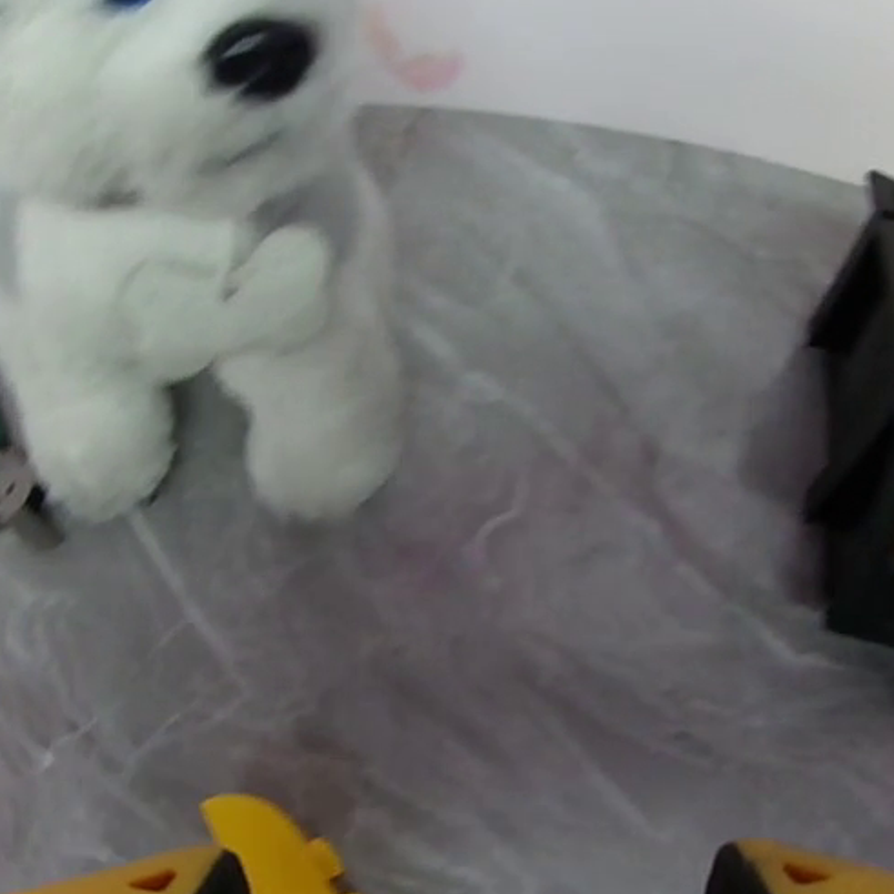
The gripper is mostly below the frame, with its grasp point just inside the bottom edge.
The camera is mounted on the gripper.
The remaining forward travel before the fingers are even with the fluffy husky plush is 71mm.
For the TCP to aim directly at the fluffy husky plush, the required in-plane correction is 61mm to the left and 99mm up.
